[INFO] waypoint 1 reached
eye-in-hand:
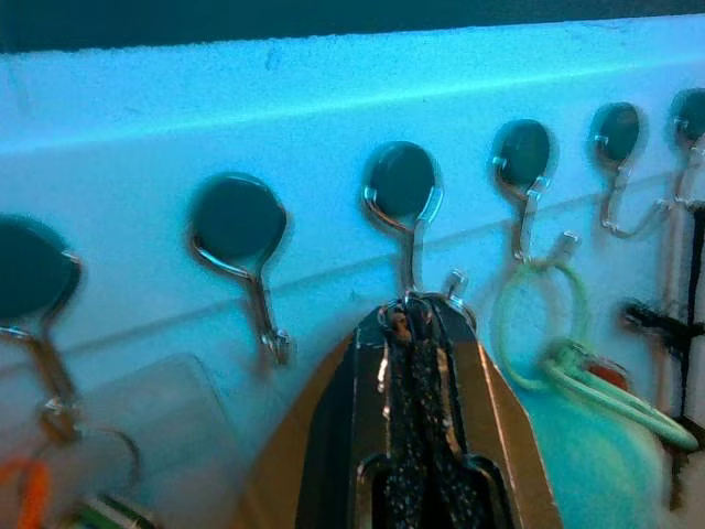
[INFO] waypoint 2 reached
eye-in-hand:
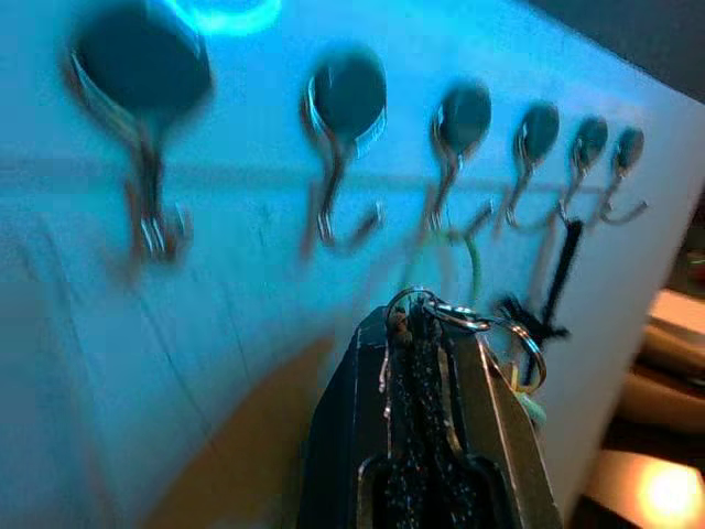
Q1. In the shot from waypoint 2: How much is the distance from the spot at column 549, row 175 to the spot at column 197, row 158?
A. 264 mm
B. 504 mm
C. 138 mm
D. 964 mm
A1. C. 138 mm

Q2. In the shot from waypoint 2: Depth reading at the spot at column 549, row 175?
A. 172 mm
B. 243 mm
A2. A. 172 mm

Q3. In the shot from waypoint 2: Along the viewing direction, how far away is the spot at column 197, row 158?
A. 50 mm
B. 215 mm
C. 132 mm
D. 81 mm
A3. D. 81 mm

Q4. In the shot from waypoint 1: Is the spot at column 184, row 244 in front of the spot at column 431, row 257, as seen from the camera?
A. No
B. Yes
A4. B. Yes

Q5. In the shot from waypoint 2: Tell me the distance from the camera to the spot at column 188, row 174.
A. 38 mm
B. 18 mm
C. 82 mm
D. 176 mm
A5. C. 82 mm

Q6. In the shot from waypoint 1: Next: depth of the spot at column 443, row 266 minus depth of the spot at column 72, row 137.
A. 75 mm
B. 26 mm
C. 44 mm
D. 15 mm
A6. C. 44 mm

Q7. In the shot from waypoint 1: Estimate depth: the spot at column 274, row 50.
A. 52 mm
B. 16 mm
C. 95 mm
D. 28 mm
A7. C. 95 mm

